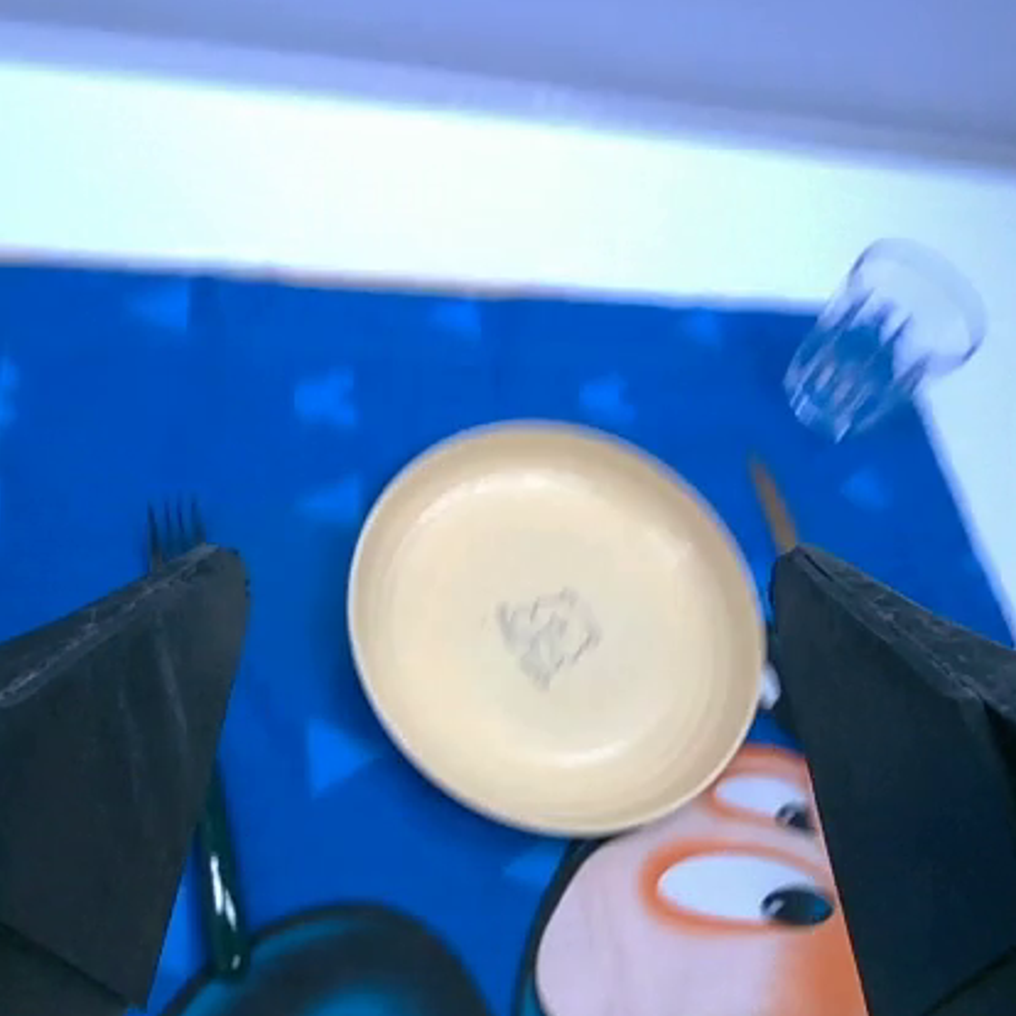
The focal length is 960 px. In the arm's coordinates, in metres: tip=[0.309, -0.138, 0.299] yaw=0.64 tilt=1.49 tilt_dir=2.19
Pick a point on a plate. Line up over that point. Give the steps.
Plate: pixel (558, 624)
Where the gripper would land: (311, 887)
Gap right in the image: about 0.099 m
Gap up in the image: about 0.122 m
Image right, in the arm's axes = (cos(yaw), sin(yaw)) = (cos(0.64), sin(0.64)) = (0.802, 0.597)
Image up, in the arm's axes = (-sin(yaw), cos(yaw)) = (-0.597, 0.802)
Move = gap right * image right + gap up * image up = 0.099 * (0.802, 0.597) + 0.122 * (-0.597, 0.802) = (0.007, 0.157) m
New position = tip + move = (0.309, -0.138) + (0.007, 0.157) = (0.316, 0.019) m
Distance to move = sqrt(0.007^2 + 0.157^2) = 0.157 m
Lined up before the move (within 0.02 m)? 0.157 >= 0.02, so no
